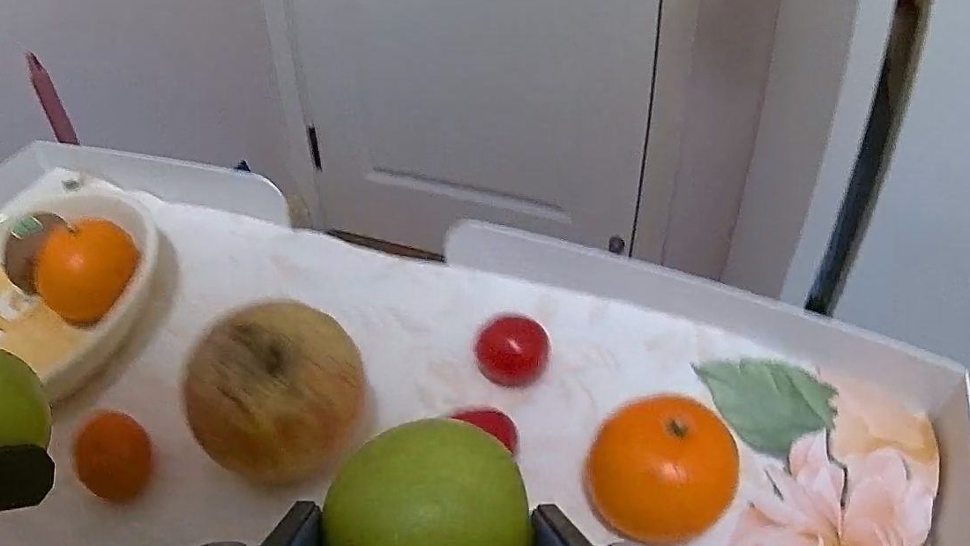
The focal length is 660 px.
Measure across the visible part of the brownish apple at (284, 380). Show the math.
Actual size ≈ 7.1 cm
Edge pixels: (216, 463), (335, 320)
Size in pixels = sqrt((335 - 216)^2 + (463 - 320)^2) = 186 px
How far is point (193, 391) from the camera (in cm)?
23.1
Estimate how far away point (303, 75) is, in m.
1.351
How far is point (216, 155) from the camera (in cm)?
130.3
